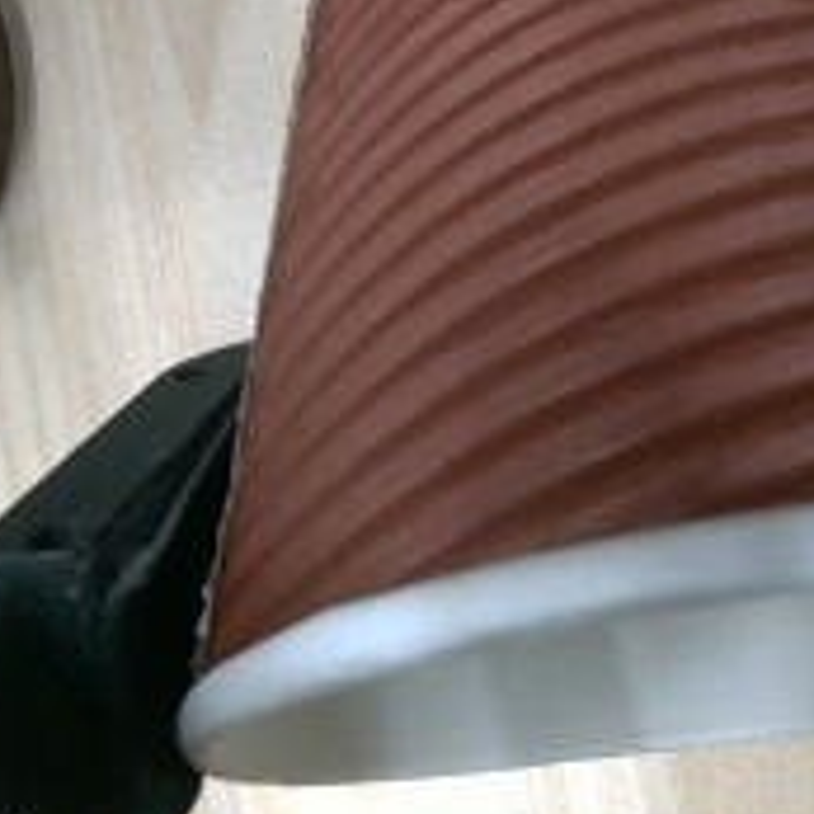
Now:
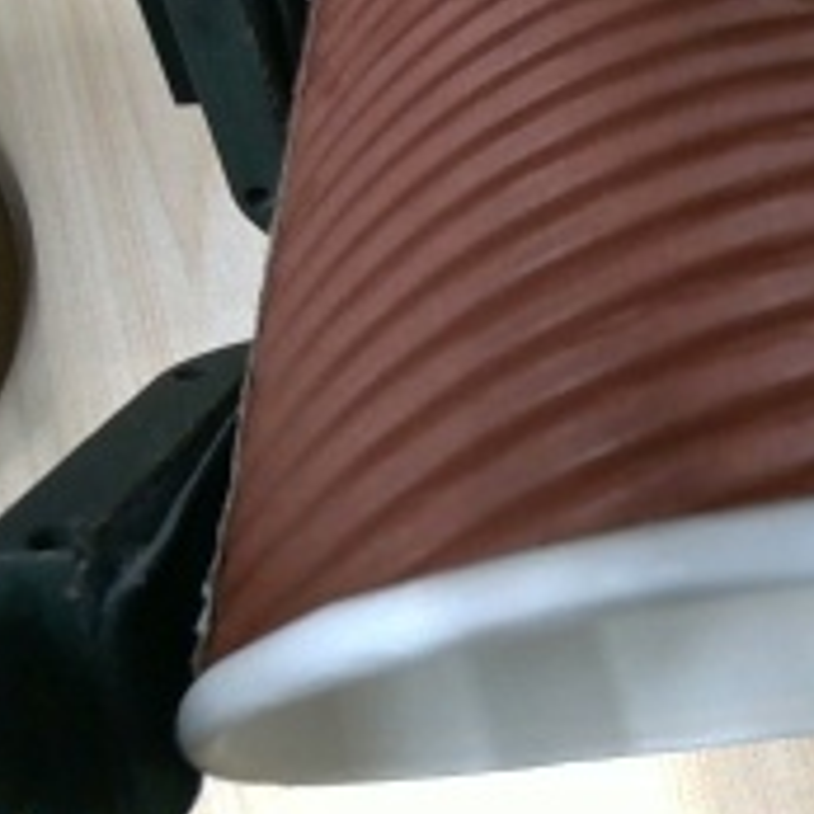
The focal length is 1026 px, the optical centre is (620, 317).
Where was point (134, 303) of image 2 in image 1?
[136, 144]
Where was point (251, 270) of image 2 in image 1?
[262, 116]
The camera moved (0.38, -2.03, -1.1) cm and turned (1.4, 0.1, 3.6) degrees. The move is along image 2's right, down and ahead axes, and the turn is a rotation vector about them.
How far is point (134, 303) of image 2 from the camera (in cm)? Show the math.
Match in image 1: (136, 144)
Lens distortion: small
Corrected for the turn = (136, 144) rotated by (-1.4, -0.1, -3.6) degrees = (126, 200)
Parallax in y = 200 - 303 = -103 px
Pixels from centre = 200 - 317 = -117 px
Depth = (focal length * move down - pixels from centre * move ahead) / parallax = (1026 * (-2.03) - (-117) * (-1.1)) / (-103) = (-2082.78 - 128.7) / (-103) = -2211.48 / (-103) = 21.5 cm
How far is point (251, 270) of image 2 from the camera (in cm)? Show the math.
Match in image 1: (262, 116)
Lens distortion: small
Corrected for the turn = (262, 116) rotated by (-1.4, -0.1, -3.6) degrees = (250, 165)
Parallax in y = 165 - 270 = -105 px
Pixels from centre = 165 - 317 = -152 px
Depth = (focal length * move down - pixels from centre * move ahead) / parallax = (1026 * (-2.03) - (-152) * (-1.1)) / (-105) = (-2082.78 - 167.2) / (-105) = -2249.98 / (-105) = 21.4 cm
